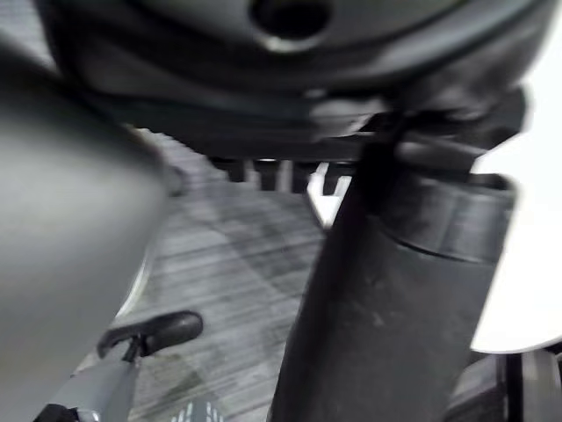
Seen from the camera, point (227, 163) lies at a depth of 4.1 in.
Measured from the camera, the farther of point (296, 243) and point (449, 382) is point (296, 243).
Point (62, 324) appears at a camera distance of 2.9 in.
